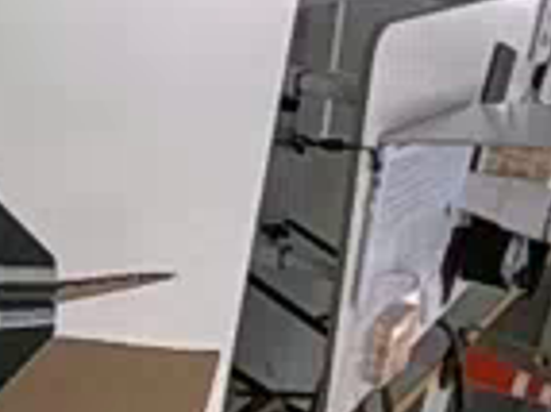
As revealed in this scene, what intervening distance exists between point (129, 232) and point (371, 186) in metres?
0.603

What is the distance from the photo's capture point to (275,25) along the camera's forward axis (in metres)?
0.563

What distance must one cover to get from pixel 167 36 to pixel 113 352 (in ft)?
0.819

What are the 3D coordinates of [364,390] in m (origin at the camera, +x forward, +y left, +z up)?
(1.271, -0.138, -0.288)

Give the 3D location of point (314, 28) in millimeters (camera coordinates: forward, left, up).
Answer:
(2242, -109, 457)

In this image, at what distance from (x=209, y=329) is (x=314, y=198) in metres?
2.047

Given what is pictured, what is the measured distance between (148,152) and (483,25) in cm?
88.9

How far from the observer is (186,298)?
563 millimetres

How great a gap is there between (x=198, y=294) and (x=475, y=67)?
860 mm

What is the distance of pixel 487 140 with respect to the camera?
1.005m

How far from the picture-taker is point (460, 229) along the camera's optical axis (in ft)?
4.814

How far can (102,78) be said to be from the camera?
1.473 ft

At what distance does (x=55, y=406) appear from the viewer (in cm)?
26.5

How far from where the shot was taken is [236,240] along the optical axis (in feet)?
1.975

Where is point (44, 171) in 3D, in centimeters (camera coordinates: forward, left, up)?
(43.0, 11.1, 1.5)

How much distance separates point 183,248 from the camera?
546mm

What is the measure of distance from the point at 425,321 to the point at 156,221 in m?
0.962

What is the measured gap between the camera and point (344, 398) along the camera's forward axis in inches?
48.42
